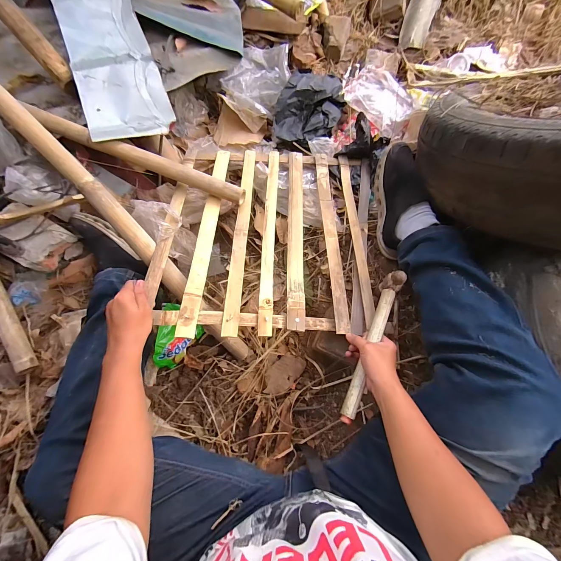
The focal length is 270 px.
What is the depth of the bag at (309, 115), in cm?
76.8
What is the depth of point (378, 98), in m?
0.750
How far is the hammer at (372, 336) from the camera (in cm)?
49.5
